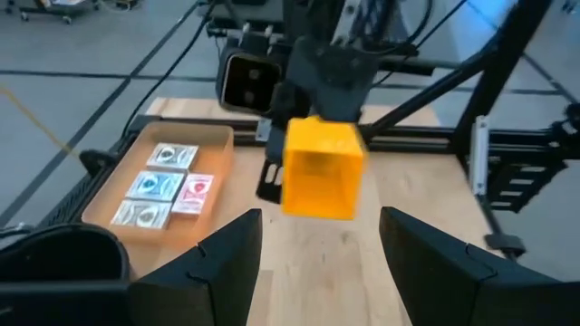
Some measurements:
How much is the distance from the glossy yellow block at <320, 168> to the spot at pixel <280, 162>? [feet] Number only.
0.4
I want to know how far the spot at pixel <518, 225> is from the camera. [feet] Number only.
4.9
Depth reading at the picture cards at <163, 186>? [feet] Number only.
1.8
